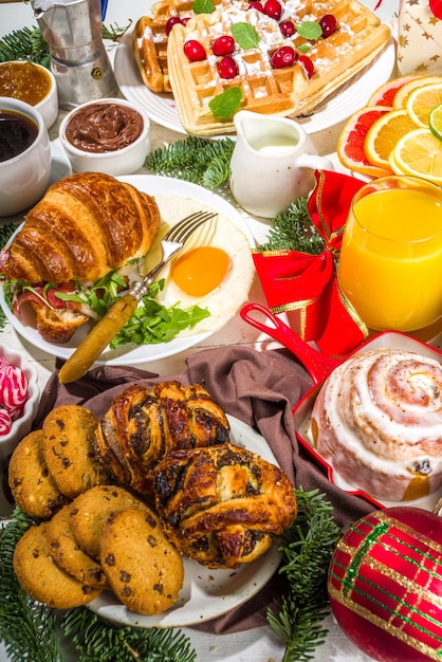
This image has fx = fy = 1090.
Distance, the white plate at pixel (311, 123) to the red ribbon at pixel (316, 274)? 9.0in.
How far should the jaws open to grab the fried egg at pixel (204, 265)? 3.7in.
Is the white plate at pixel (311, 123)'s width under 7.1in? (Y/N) N.
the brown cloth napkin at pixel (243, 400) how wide 11.3in.
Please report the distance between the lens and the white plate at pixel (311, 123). 45.7in.
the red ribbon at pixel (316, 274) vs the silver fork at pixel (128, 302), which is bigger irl The silver fork.
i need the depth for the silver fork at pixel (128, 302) 38.6in.
